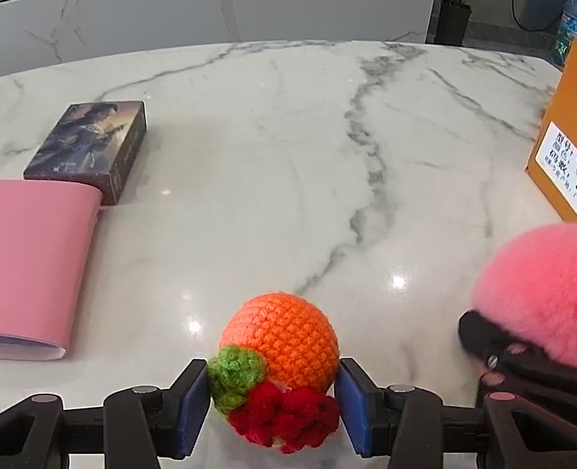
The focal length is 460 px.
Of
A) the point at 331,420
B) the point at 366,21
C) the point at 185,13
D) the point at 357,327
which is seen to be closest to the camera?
the point at 331,420

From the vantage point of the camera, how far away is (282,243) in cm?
24.3

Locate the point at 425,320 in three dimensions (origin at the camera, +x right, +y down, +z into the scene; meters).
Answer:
(0.066, 0.041, 0.211)

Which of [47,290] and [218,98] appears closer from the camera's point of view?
[47,290]

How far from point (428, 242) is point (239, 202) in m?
0.11

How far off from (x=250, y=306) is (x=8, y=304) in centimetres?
11.3

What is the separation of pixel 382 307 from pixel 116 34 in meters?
1.37

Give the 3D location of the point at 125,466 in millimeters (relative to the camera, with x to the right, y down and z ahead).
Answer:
(-28, 40, 69)

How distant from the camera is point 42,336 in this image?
0.17 metres

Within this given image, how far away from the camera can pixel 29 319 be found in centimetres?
17.1

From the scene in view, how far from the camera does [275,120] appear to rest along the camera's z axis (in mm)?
339

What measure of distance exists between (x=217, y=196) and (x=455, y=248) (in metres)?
0.14

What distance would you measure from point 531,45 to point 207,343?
2523 mm

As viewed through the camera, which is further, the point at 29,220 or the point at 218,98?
the point at 218,98

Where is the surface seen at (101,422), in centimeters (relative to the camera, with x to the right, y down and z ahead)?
(-4.2, 4.2, 9.2)

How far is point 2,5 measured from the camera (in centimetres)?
105.7

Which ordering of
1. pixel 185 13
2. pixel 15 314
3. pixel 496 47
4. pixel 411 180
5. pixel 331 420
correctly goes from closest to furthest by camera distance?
pixel 331 420 → pixel 15 314 → pixel 411 180 → pixel 185 13 → pixel 496 47

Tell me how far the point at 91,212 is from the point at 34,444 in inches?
6.80

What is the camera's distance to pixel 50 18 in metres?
1.15

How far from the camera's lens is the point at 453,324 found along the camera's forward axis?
0.21 meters

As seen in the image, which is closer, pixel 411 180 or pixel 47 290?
pixel 47 290

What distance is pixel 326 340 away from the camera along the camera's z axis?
0.14 m

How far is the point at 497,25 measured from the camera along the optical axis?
1983 mm
